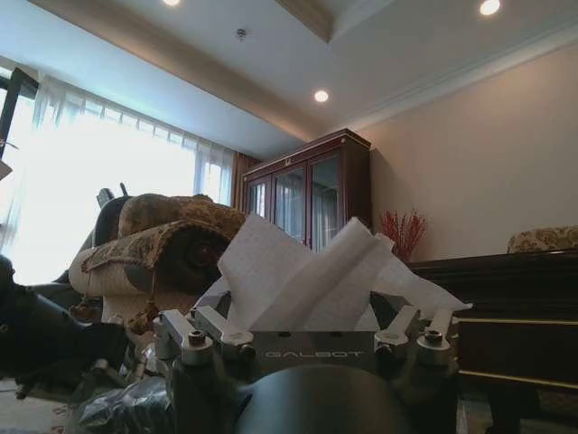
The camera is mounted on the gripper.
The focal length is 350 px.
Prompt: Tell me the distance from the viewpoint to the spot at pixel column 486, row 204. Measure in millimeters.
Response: 2671

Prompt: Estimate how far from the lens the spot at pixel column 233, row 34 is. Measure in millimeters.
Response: 2796

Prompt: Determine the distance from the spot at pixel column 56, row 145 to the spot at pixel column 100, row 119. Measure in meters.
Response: 0.489

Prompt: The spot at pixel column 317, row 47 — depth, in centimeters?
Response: 289.9

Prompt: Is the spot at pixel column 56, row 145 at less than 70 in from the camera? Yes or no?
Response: No.

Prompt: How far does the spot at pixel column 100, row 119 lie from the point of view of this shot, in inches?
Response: 133.7

